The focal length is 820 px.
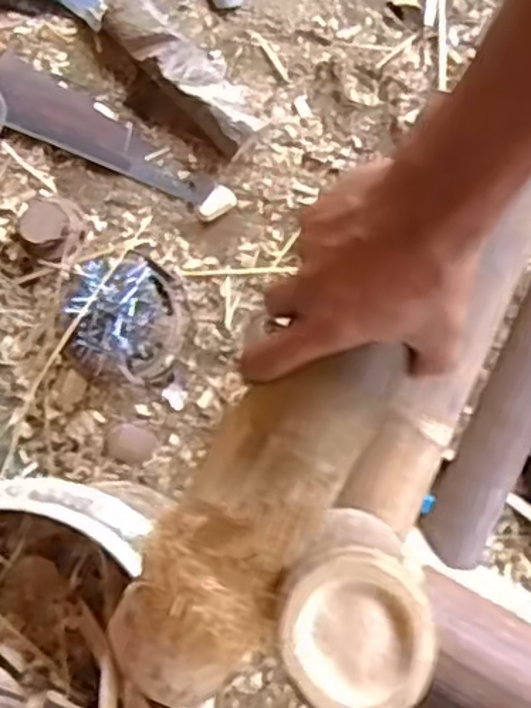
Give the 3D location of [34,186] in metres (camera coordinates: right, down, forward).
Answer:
(-0.304, -0.220, 1.057)

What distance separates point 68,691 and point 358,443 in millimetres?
409

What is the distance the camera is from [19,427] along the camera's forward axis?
101.8cm

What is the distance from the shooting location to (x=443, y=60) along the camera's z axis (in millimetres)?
1057

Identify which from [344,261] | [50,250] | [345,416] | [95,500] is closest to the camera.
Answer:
[344,261]

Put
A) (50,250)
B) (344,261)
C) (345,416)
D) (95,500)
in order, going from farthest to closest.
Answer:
(50,250)
(95,500)
(345,416)
(344,261)

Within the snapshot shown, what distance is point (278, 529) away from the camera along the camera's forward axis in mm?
456

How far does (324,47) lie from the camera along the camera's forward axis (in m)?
1.059

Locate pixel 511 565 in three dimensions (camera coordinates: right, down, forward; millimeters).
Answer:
(283, 235, 1020)

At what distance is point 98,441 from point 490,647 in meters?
0.658

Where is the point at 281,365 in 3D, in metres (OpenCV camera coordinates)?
(0.008, 0.004, 0.433)

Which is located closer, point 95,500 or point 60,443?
point 95,500

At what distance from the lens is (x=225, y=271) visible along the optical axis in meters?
1.051

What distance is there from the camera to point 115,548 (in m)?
0.681

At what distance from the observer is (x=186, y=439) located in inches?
40.56

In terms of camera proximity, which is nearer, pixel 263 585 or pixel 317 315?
pixel 317 315

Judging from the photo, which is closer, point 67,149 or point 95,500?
point 95,500

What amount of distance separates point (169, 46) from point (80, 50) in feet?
0.454

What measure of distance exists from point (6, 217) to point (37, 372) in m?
0.204

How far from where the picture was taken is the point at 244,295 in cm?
104.4

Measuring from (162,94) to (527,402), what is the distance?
1.992 ft

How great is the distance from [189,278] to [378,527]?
21.31 inches

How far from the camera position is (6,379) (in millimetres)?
1028
